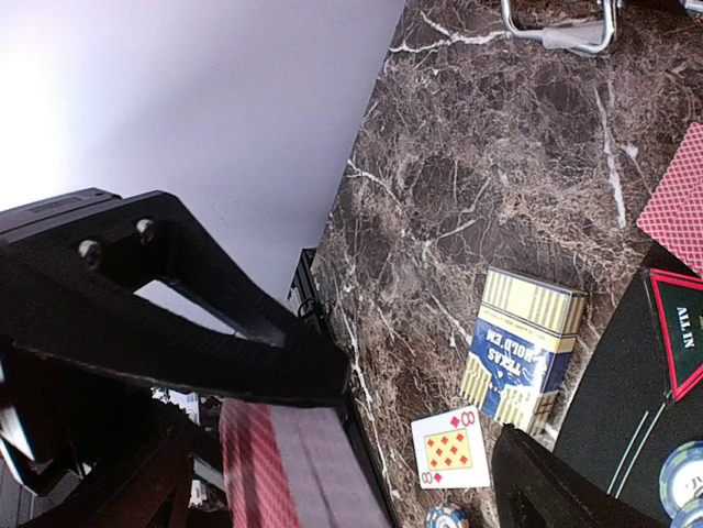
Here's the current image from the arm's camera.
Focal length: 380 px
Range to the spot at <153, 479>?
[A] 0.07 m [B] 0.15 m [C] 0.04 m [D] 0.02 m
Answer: [A]
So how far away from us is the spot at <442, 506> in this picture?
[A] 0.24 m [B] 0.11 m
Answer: [A]
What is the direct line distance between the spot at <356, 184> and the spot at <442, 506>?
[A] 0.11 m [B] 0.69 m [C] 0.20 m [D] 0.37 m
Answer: [D]
